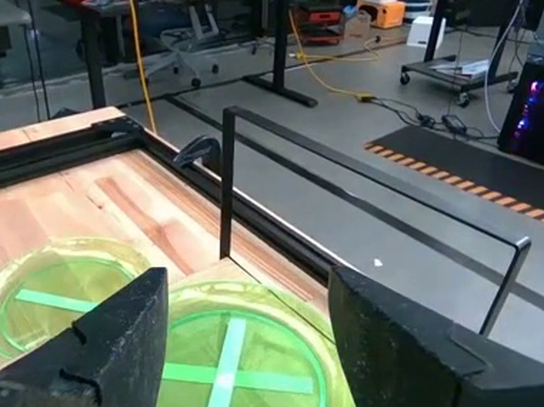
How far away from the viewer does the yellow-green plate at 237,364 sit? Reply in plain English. The camera is 12.0 inches from the yellow-green plate at 237,364.
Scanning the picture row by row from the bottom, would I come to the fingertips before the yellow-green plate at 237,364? No.
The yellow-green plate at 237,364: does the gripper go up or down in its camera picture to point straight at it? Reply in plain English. Down in the wrist-cam view.
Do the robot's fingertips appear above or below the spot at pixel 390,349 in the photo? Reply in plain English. The robot's fingertips appear above the spot at pixel 390,349 in the photo.
